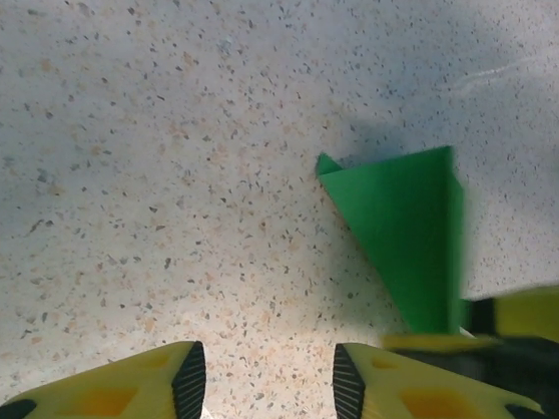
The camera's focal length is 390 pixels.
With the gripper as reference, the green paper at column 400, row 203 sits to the right.
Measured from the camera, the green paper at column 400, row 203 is 20 centimeters away.
